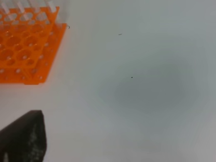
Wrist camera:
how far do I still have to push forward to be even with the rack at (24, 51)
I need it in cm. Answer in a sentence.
In the gripper's forward direction, the gap from the tips to the rack at (24, 51) measures 34.7 cm.
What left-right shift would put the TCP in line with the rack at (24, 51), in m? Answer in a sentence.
Centering the tool tip on the rack at (24, 51) calls for a sideways translation of 0.203 m left.
